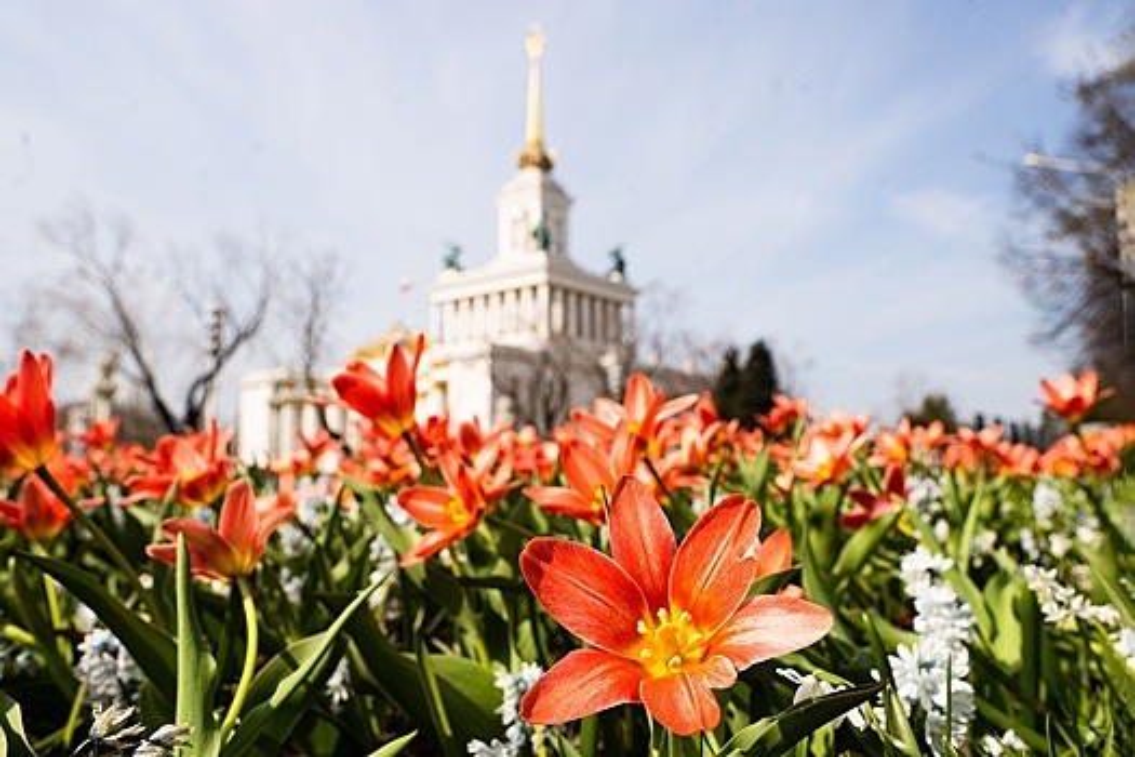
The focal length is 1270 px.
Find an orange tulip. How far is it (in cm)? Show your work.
Location: (660, 615)
Opposite edges: (522, 699), (826, 611)
Size in pixels = √((826 − 522)² + (699 − 611)²) = 316 px
Real size ≈ 9.8 cm
Depth = focal length × real size ÷ size in pixels = 1270 × 9.8 ÷ 316 = 39.4 cm
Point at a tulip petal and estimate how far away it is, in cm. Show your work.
Location: (716, 563)
Opposite edges: (695, 621), (740, 496)
Size in pixels = √((740 − 695)² + (621 − 496)²) = 133 px
Real size ≈ 4.2 cm
Depth = focal length × real size ÷ size in pixels = 1270 × 4.2 ÷ 133 = 40.1 cm
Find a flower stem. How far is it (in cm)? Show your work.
Location: (247, 658)
Opposite edges: (223, 742), (247, 580)
Size in pixels = √((247 − 223)² + (742 − 580)²) = 164 px
Real size ≈ 6.5 cm
Depth = focal length × real size ÷ size in pixels = 1270 × 6.5 ÷ 164 = 50.3 cm
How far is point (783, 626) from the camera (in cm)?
38.4
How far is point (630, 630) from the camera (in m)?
0.393
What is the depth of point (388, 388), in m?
0.686
